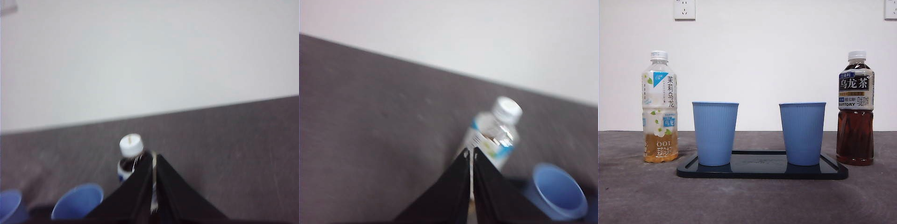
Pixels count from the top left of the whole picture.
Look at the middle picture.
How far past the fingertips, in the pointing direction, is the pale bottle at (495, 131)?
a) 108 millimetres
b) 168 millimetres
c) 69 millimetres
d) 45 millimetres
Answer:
b
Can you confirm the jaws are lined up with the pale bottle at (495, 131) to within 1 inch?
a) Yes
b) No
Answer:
b
